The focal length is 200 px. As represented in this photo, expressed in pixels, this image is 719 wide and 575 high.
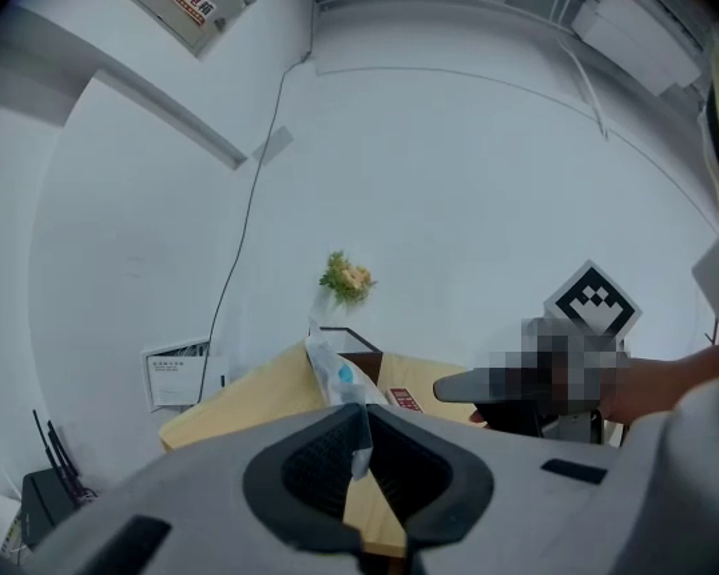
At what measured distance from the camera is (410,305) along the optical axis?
696 mm

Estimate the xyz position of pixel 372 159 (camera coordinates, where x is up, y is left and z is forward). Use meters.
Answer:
(0.510, -0.050, 0.741)

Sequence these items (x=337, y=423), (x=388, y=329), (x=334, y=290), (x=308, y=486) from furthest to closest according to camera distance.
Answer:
(x=388, y=329), (x=334, y=290), (x=337, y=423), (x=308, y=486)

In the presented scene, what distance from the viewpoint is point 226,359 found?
24.20 inches

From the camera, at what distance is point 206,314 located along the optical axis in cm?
70.2

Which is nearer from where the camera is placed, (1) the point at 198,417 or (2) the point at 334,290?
(1) the point at 198,417

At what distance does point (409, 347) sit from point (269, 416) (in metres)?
0.526

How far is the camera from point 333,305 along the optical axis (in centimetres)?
64.2

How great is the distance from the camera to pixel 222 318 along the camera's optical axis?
0.790 metres

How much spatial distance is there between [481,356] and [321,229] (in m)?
0.765

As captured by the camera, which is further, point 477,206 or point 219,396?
point 477,206

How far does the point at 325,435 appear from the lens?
6.5 centimetres

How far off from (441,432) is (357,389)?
54 mm

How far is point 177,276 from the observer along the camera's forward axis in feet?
1.844

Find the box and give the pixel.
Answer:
[357,360]

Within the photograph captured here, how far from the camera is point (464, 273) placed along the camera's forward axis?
0.659m

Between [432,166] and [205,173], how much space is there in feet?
2.809

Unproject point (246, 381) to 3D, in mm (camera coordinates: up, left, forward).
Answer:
(-202, 248, 377)
